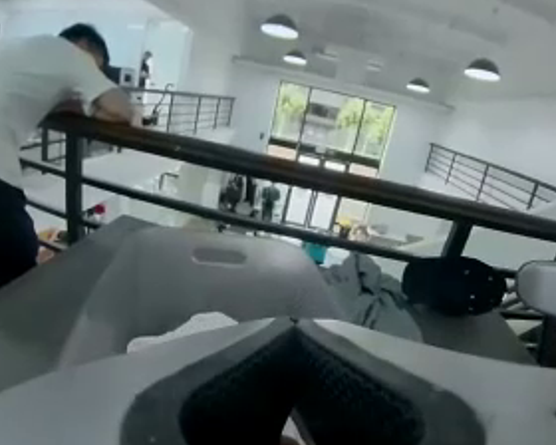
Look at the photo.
* **nearest pick (the spot at pixel (x=370, y=320), the spot at pixel (x=304, y=275)):** spot at pixel (x=304, y=275)
* **depth reading for the spot at pixel (x=376, y=314) (mm):** 586
* **nearest pick (the spot at pixel (x=547, y=229), the spot at pixel (x=239, y=304)):** spot at pixel (x=239, y=304)
* **distance between the spot at pixel (x=239, y=304) and the spot at pixel (x=370, y=320) (mm):** 266
* **measured depth of the spot at pixel (x=294, y=237) (mm):** 1017
* **spatial distance the spot at pixel (x=304, y=275) to the spot at pixel (x=251, y=289) (mm):** 92
* **depth of the spot at pixel (x=251, y=289) (mm):** 463
* **dist the spot at pixel (x=547, y=229) to the spot at pixel (x=294, y=237) (mm):** 877
